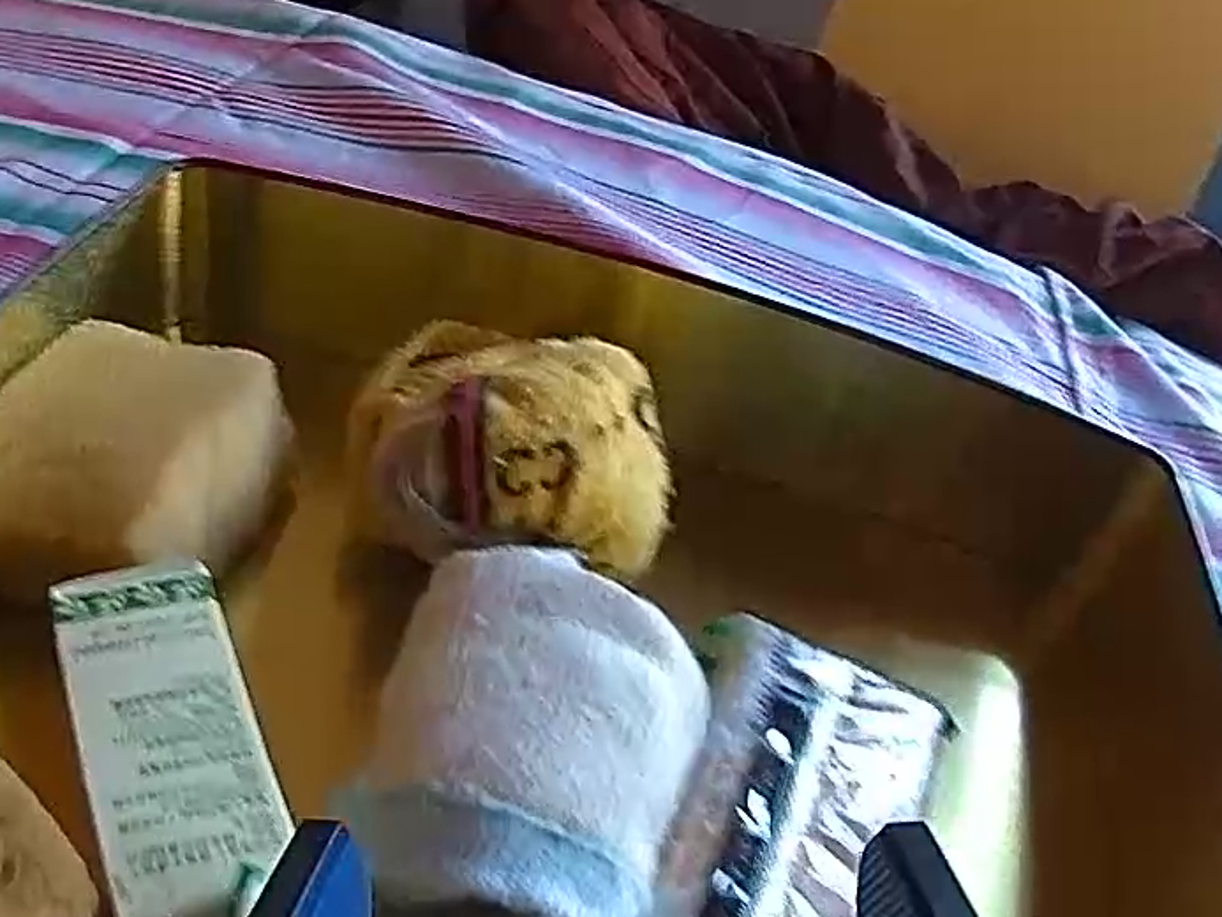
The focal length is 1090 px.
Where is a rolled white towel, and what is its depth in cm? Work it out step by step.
Position in the image: (538, 713)
Edges: (378, 712), (679, 801)
Size in pixels = √((679 - 378)² + (801 - 712)²) = 314 px
Actual size ≈ 4.7 cm
Depth = focal length · actual size / size in pixels = 1090 · 4.7 / 314 = 16.3 cm
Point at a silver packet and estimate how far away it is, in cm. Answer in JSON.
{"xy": [801, 785], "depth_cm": 18.7}
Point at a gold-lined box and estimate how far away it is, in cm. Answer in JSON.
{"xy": [901, 378], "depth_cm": 25.3}
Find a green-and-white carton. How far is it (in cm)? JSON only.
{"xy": [166, 752], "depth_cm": 14.5}
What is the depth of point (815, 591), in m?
0.265
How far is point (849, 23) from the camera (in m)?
0.826
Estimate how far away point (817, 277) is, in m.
0.378
